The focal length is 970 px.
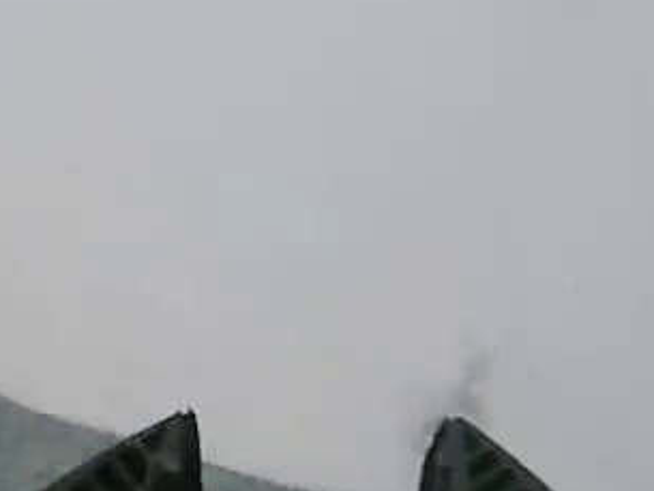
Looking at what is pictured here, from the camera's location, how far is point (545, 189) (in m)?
0.42

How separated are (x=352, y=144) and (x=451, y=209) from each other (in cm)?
5.3

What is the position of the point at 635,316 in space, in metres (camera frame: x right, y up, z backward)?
(0.129, -0.030, -0.424)

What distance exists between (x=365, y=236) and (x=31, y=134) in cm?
20.7

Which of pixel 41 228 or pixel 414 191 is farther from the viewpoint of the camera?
pixel 41 228

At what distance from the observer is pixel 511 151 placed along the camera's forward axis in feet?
1.36

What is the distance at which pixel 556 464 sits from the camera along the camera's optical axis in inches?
18.79

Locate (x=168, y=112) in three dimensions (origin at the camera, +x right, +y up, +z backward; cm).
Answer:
(-8.0, 6.7, -48.7)

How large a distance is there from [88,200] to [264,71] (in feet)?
0.49

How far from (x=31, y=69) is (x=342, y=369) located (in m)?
0.23

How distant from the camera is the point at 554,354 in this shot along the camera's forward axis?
0.45 meters

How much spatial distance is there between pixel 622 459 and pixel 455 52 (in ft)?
0.66

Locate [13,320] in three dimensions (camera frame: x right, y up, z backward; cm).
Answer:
(-20.6, -5.0, -62.7)

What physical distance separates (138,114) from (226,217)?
70mm

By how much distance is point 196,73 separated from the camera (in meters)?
0.47

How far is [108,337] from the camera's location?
593mm

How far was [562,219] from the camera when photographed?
41.9cm

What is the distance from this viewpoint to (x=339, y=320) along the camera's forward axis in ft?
1.65

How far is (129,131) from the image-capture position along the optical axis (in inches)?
19.89

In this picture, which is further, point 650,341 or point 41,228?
point 41,228
